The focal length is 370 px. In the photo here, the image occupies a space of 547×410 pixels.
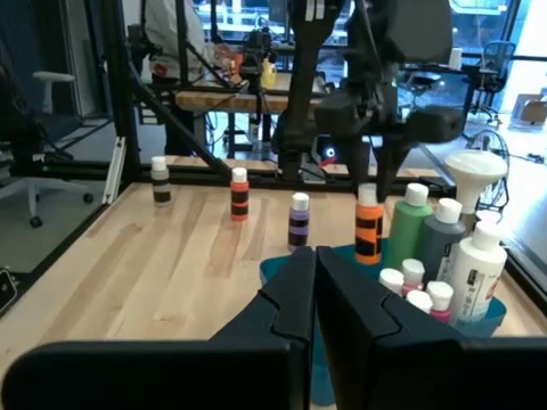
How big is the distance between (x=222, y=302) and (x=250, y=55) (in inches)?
55.04

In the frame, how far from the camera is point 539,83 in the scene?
4136mm

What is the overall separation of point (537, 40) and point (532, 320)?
4612 millimetres

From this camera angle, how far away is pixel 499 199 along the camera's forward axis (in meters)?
2.636

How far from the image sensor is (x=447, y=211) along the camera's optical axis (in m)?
0.433

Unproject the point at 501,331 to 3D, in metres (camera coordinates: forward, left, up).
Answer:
(0.475, -0.302, -0.168)

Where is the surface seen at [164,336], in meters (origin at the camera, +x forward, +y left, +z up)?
(0.452, 0.131, -0.159)

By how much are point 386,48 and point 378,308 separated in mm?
329

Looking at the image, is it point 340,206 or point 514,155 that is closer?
point 340,206

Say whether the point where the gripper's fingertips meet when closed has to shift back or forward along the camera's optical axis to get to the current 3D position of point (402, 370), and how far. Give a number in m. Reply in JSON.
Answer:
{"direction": "back", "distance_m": 0.060}

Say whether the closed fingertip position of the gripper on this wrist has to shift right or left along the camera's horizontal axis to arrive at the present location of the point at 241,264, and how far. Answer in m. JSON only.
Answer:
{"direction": "left", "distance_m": 0.065}

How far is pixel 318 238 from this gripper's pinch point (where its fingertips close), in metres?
0.564

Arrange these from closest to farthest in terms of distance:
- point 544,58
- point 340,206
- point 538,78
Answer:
1. point 340,206
2. point 544,58
3. point 538,78

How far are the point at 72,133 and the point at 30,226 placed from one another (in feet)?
5.647

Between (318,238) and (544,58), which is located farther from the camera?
(544,58)

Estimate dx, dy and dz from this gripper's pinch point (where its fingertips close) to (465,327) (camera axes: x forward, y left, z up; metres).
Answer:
(0.291, -0.198, -0.117)

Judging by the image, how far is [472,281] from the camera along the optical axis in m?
0.392

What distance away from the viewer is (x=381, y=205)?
44.8 centimetres

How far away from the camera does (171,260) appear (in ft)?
1.952

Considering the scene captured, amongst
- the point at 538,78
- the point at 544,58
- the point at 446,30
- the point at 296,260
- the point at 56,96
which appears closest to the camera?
the point at 296,260

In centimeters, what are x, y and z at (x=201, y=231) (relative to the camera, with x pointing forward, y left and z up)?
(67.3, 13.0, -4.8)

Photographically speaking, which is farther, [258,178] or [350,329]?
[258,178]

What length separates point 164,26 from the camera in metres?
1.672

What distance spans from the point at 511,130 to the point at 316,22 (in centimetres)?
443.6

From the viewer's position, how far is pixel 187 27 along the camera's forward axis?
1.616 metres

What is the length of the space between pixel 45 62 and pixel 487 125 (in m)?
4.504

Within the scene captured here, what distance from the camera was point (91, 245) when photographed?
62.3 cm
